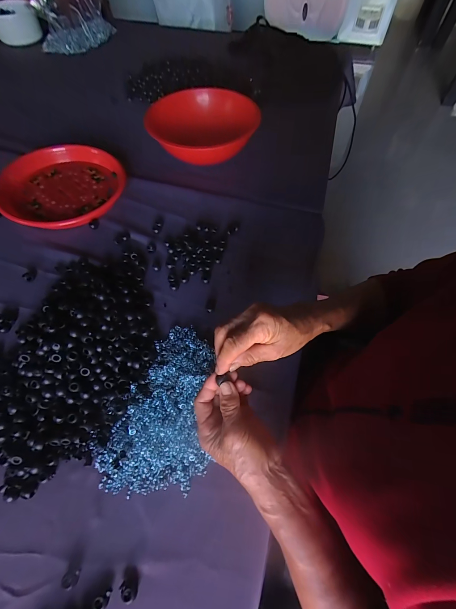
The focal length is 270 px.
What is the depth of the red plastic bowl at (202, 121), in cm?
60.1
